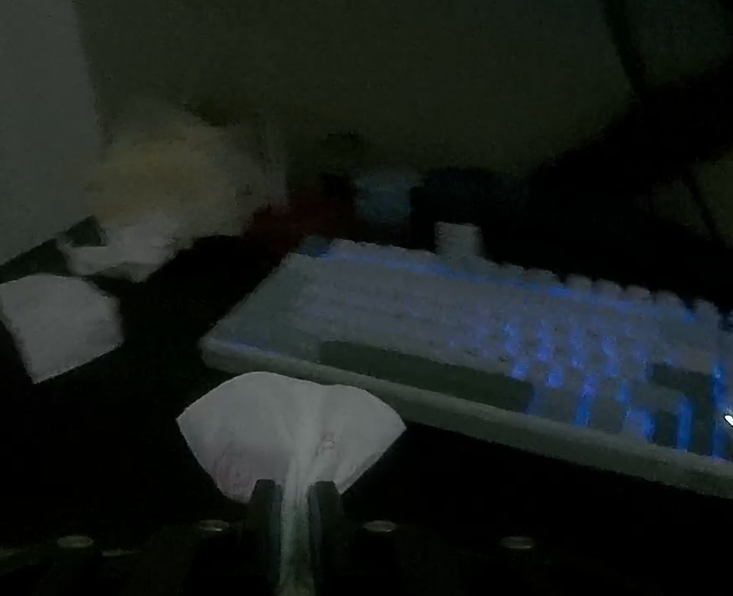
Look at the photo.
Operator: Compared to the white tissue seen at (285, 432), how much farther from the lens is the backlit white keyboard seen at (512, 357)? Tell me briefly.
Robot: That's about 17.9 centimeters.
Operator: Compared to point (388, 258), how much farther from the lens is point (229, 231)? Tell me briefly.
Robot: That's about 8.2 centimeters.
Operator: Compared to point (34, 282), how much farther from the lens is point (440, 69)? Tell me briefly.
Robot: That's about 11.9 centimeters.
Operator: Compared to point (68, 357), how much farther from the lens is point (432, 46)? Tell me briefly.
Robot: That's about 13.7 centimeters.
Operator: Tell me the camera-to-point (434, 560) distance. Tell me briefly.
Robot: Estimated at 8.2 centimeters.
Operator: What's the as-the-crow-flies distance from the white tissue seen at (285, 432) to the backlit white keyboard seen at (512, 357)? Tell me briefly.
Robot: Close to 20.3 centimeters.
